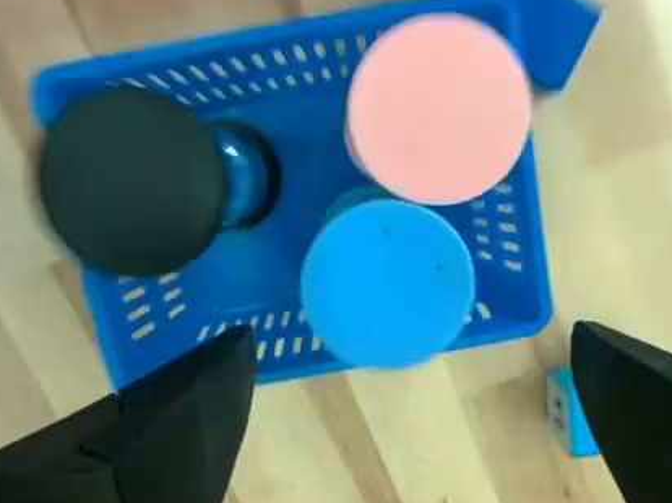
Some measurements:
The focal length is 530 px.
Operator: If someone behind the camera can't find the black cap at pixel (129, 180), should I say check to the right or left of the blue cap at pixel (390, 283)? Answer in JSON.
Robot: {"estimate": "left"}
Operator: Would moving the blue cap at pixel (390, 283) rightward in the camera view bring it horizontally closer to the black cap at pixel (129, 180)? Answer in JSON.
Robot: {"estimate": "no"}
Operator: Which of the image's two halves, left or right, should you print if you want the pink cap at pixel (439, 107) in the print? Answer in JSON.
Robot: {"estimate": "right"}
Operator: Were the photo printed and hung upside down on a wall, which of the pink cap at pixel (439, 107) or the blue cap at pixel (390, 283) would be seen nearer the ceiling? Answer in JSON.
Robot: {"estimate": "the blue cap"}
